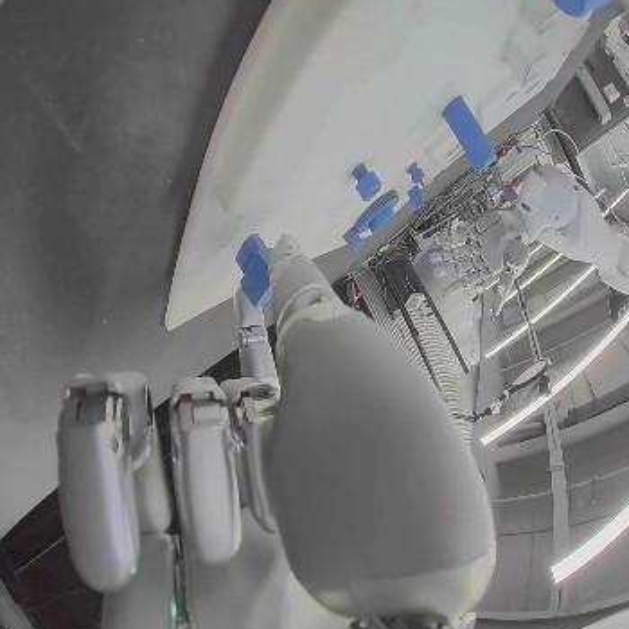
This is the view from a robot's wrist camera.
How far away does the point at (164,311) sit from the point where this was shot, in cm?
15.1 centimetres
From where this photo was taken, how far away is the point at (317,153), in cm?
9.1 centimetres
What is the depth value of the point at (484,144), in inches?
4.4 inches
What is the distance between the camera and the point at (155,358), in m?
0.202 metres
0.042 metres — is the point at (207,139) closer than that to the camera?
No
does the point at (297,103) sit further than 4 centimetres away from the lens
Yes
